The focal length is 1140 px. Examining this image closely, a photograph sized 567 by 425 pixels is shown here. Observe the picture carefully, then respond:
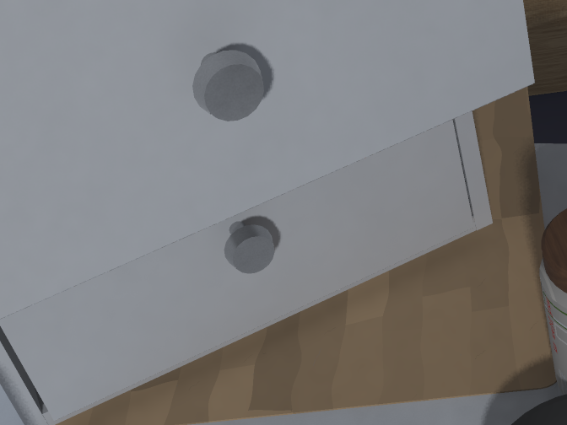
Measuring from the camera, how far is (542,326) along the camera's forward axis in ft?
2.107

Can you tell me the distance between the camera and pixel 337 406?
636mm

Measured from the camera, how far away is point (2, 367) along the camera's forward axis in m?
0.647

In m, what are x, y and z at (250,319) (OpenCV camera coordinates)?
(-0.020, 0.063, 0.678)

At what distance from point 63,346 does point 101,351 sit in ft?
0.074

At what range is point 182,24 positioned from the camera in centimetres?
44.5

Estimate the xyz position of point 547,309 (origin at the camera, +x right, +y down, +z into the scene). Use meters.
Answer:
(0.131, 0.048, 0.562)

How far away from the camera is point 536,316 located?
650mm

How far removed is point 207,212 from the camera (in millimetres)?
494

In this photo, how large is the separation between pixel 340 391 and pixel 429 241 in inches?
4.50

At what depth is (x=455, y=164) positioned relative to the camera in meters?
0.672

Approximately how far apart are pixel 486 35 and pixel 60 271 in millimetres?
210

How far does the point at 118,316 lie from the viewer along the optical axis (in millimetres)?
643

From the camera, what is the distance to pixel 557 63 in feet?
7.050

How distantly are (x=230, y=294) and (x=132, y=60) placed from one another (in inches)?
9.61

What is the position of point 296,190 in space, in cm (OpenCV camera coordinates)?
(0.7, -1.2, 64.2)
